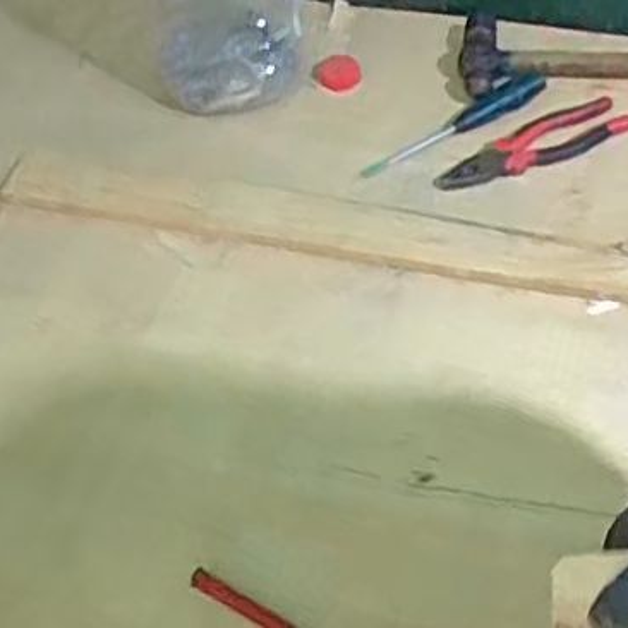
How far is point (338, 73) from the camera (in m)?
0.953
